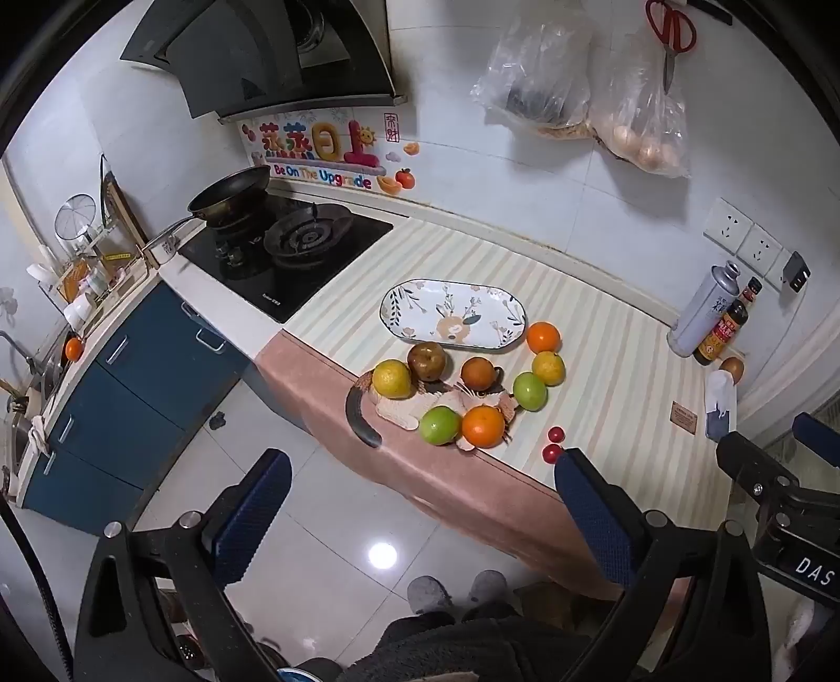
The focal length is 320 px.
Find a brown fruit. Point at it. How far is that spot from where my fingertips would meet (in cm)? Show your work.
Where the fingertips would meet: at (421, 440), depth ~ 13.1 cm
Brown fruit: at (427, 358), depth ~ 51.3 cm
Ahead = object depth - fingertip depth = 51.3 - 13.1 = 38.2 cm
Right of the fingertips ~ 0.7 cm
Down from the fingertips ~ -3.2 cm
Distance = sqrt(ahead**2 + right**2 + down**2) = sqrt(38.2**2 + 0.7**2 + (-3.2)**2) = 38.3 cm
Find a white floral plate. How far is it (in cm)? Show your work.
Location: (450, 313)
Edges: (380, 306), (525, 322)
Size in the image = sqrt((525 - 380)**2 + (322 - 306)**2) = 146 px
True size ~ 28.0 cm
Depth = focal length * true size / size in the image = 320 * 28.0 / 146 = 61.4 cm
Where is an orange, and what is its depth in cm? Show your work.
Location: (482, 425)
Edges: (461, 425), (504, 428)
Size in the image = sqrt((504 - 461)**2 + (428 - 425)**2) = 43 px
True size ~ 6.6 cm
Depth = focal length * true size / size in the image = 320 * 6.6 / 43 = 49.1 cm
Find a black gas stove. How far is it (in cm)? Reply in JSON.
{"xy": [313, 247], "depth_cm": 73.9}
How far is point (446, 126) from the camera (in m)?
0.58
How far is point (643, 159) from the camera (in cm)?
33.5
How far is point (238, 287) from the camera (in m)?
0.72
